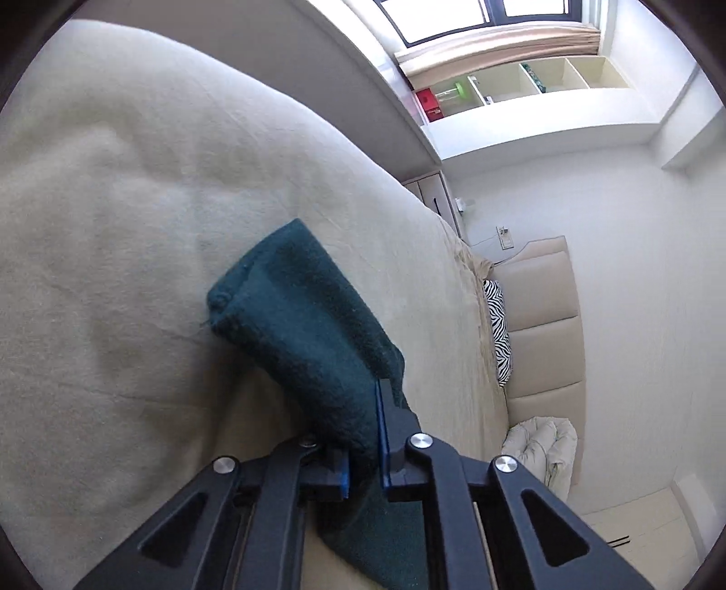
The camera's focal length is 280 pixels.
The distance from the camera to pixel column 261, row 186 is 5.5 in.
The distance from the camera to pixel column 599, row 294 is 55.2 in.
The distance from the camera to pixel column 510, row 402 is 63.0 in.
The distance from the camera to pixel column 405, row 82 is 53.7 in.
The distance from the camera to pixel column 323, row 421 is 3.4 in.
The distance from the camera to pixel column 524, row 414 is 60.9 in.
